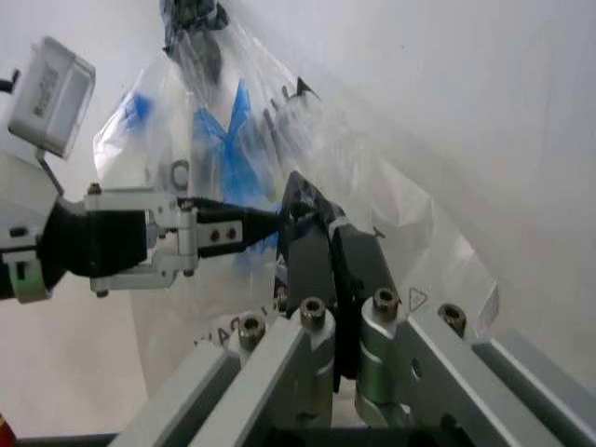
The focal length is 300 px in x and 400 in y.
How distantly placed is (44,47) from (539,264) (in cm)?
51.9

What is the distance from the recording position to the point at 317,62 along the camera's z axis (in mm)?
364

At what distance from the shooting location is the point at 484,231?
0.391m

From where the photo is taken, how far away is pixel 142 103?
38.6cm

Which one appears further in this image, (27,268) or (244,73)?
(244,73)

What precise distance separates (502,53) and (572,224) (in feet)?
0.614

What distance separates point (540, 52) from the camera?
322mm

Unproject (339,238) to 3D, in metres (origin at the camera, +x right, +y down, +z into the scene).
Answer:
(0.017, 0.003, 0.118)

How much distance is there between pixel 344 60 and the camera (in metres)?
0.358

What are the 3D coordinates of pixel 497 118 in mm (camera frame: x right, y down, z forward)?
(235, -95, 349)

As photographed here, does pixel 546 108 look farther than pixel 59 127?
Yes

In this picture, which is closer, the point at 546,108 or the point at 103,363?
the point at 546,108

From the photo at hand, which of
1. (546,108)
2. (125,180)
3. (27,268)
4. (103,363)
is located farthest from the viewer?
(103,363)

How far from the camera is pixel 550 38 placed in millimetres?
317

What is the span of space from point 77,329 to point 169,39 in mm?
488

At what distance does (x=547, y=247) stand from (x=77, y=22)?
655 mm

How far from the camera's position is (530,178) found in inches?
14.26

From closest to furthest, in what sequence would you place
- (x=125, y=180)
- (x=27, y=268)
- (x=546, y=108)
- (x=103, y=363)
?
(x=27, y=268), (x=546, y=108), (x=125, y=180), (x=103, y=363)

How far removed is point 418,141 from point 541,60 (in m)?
0.136

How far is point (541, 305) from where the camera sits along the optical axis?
0.409 m

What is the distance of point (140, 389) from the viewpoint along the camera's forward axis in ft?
2.017

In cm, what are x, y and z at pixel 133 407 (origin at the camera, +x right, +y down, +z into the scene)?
(-34.4, 28.7, 63.7)

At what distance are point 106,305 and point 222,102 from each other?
1.290 feet
